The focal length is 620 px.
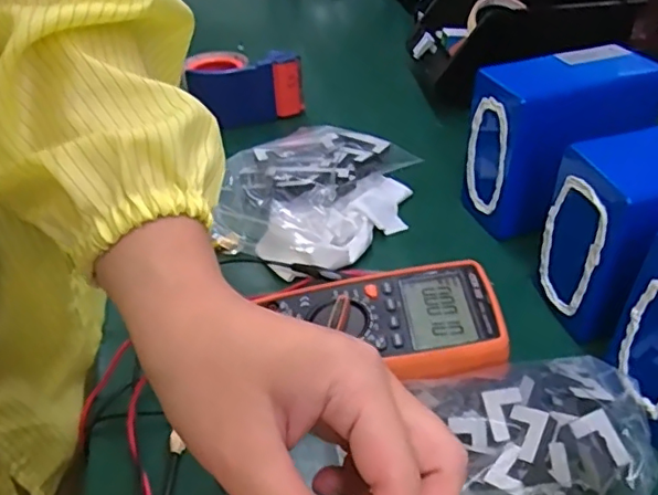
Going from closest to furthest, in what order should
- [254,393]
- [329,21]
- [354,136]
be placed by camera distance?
[254,393]
[354,136]
[329,21]

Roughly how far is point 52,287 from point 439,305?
259 mm

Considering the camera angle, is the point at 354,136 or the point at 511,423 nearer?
the point at 511,423

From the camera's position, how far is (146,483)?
403mm

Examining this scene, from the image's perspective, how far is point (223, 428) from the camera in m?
0.208

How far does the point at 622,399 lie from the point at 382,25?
36.51 inches

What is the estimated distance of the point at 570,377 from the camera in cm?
41.3

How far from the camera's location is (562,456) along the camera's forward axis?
1.213 feet

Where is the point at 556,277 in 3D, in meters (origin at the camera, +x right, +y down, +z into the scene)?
(0.178, 0.024, 0.487)

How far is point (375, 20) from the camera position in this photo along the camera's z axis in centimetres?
116.6

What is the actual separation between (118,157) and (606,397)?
327 millimetres

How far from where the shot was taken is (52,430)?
408 millimetres

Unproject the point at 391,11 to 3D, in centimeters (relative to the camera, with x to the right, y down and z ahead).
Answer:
(11.5, -43.5, 115.0)

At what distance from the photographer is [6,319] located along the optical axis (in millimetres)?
346

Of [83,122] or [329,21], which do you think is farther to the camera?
[329,21]

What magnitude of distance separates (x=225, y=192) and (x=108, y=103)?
1.137 feet

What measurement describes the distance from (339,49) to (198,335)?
3.512 ft

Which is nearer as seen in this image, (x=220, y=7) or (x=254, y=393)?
(x=254, y=393)

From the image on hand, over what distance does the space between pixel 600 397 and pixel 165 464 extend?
0.284 metres

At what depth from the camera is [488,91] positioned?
0.527m

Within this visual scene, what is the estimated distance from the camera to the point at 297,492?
0.681 feet

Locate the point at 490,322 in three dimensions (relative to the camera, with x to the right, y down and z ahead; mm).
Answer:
(111, 51, 429)

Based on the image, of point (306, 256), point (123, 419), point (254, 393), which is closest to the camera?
point (254, 393)
